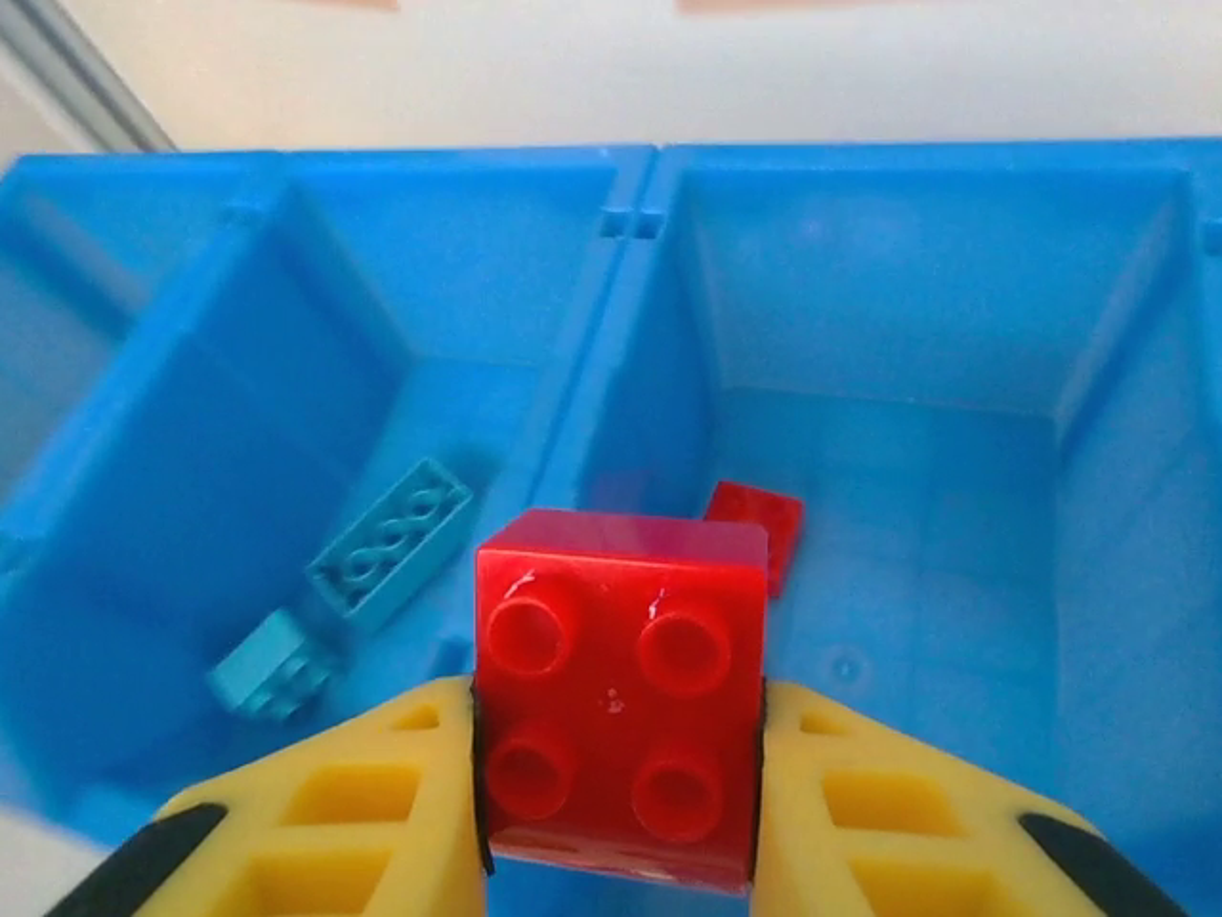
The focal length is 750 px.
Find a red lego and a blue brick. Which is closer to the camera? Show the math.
Red lego: at (617, 621), depth ~ 8.1 cm
Blue brick: at (367, 574), depth ~ 28.0 cm
Comparison: 8.1 < 28.0
Closer to the camera: red lego
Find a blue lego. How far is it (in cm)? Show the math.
Location: (277, 669)
Edge pixels: (243, 642), (303, 706)
Apparent size = sqrt((303 - 243)**2 + (706 - 642)**2) = 88 px
True size ~ 3.2 cm
Depth = focal length * true size / apparent size = 750 * 3.2 / 88 = 27.3 cm
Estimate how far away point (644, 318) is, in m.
0.21
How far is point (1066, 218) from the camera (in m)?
0.21
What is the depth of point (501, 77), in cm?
34.1
